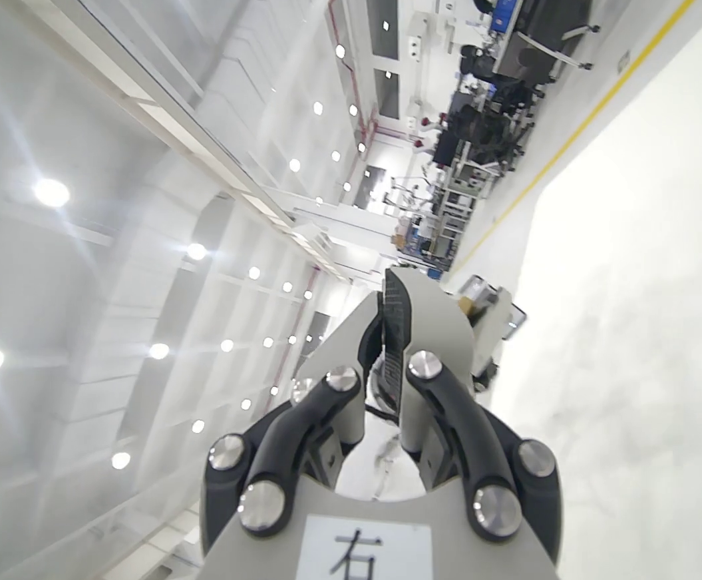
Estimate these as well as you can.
- point (x=184, y=321) or point (x=73, y=91) nearer to camera
= point (x=73, y=91)
- Give me the range from the camera to point (x=657, y=254). I need it in millimeters. Number only.
= 212
- i need the depth for point (x=666, y=333)
I need it in millimeters. Number only.
= 189
- What distance separates point (x=545, y=569) from the camera (millimeters)? Number only.
= 46
- Which is farther out, point (x=638, y=323) or point (x=60, y=416)?
= point (x=60, y=416)
- In three-dimensional space, how far apart are point (x=60, y=416) and point (x=545, y=569) (millimeters)? Number only.
= 3706
